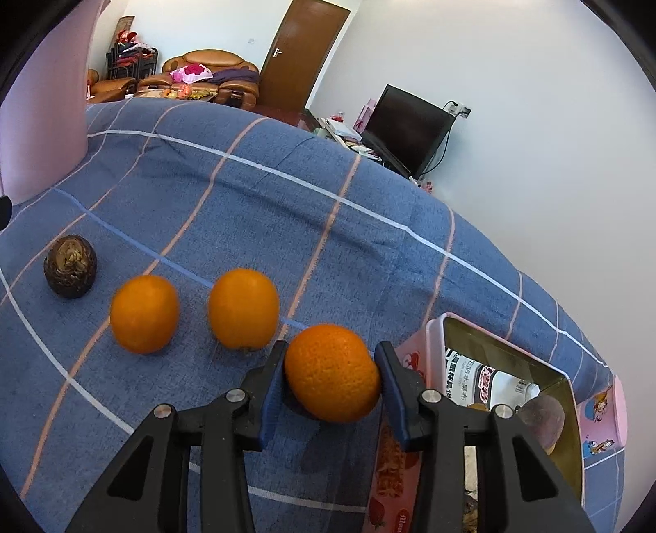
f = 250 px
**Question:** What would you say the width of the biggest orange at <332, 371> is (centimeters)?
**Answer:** Maybe 3.5 centimeters.

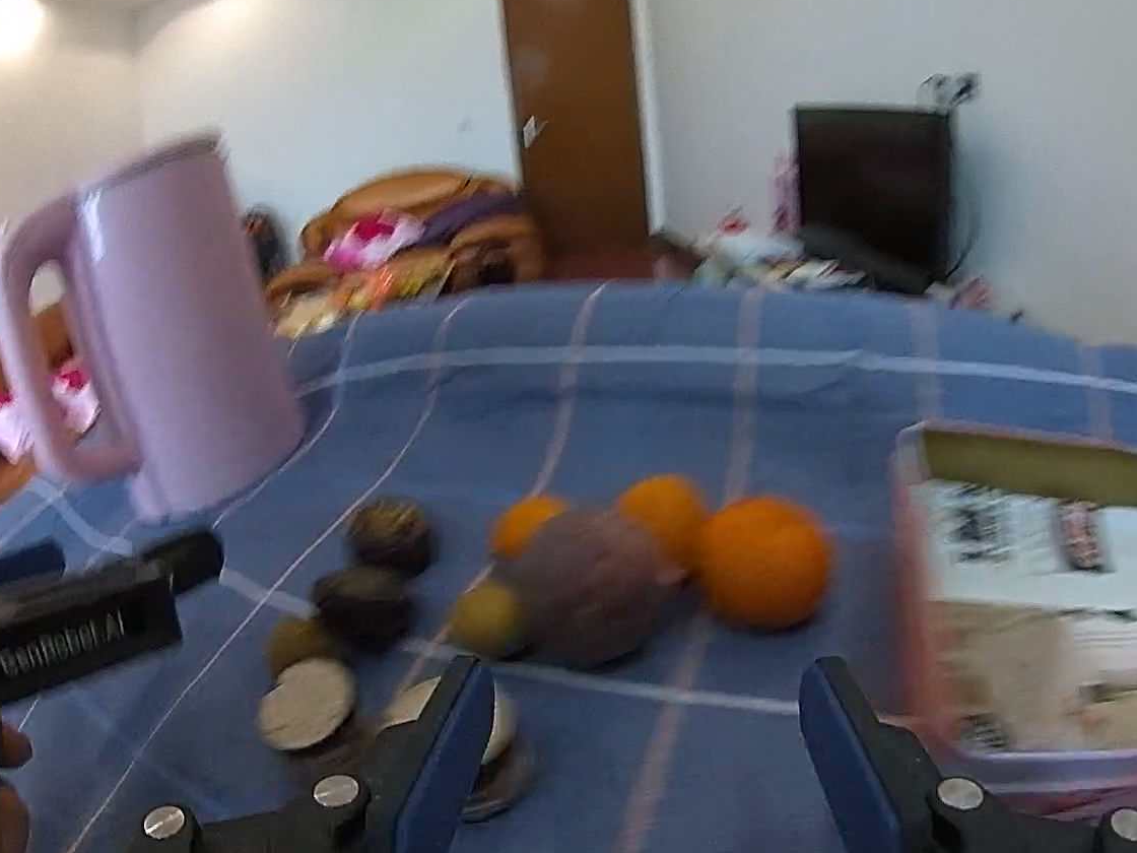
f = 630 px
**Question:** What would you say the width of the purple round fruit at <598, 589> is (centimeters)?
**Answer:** Maybe 5.0 centimeters.

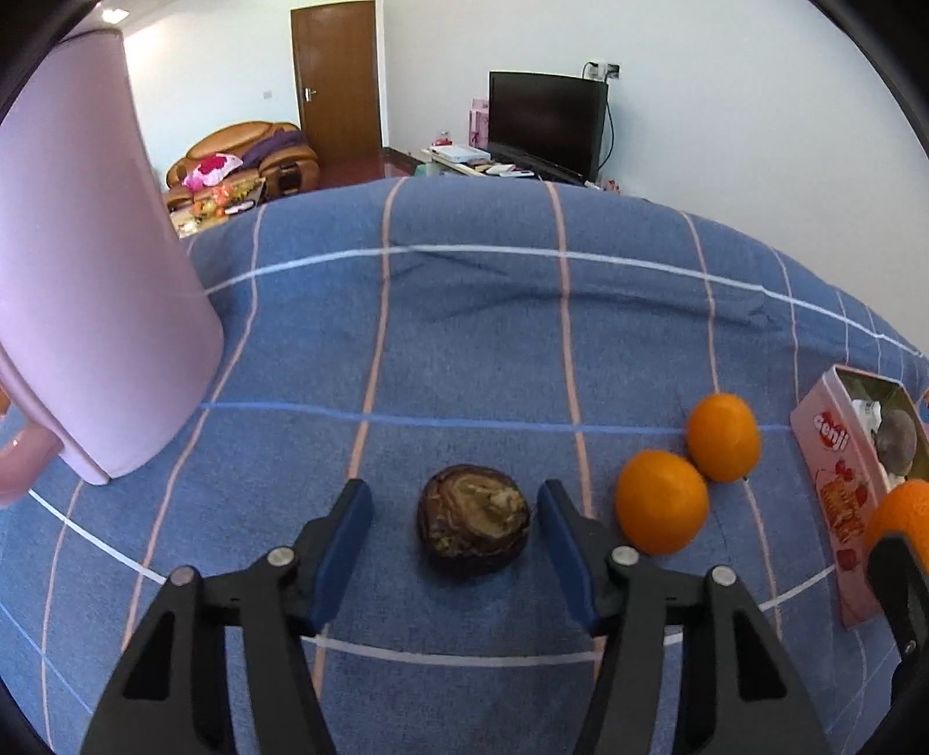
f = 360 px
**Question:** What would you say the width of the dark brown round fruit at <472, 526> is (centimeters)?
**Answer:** Maybe 3.5 centimeters.

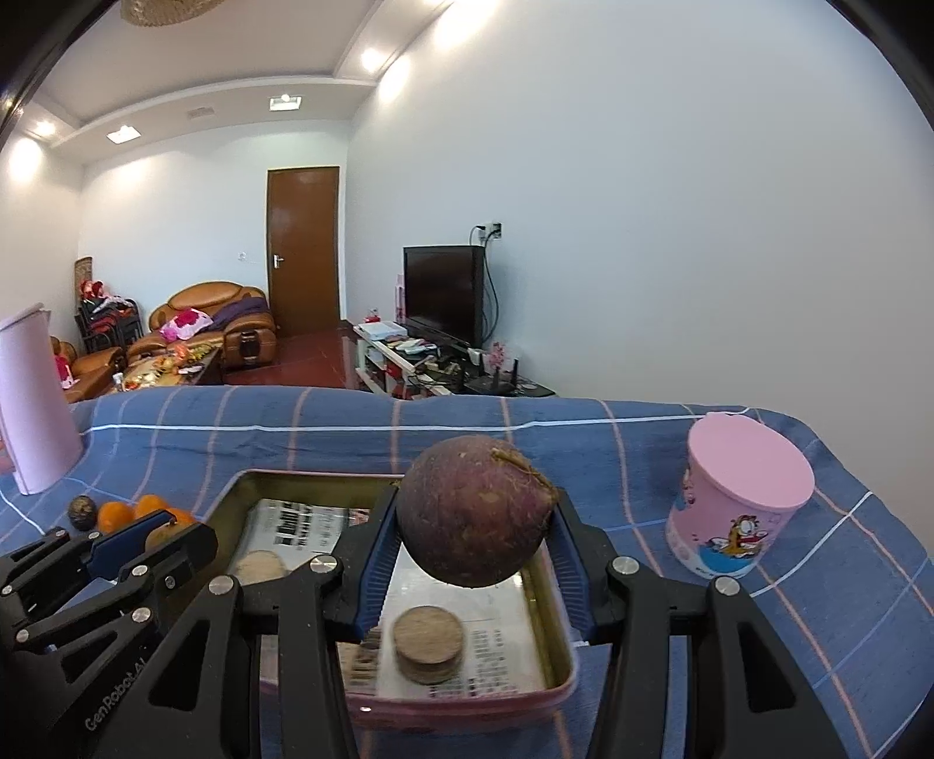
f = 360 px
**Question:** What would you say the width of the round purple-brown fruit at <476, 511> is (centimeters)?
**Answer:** Maybe 4.5 centimeters.

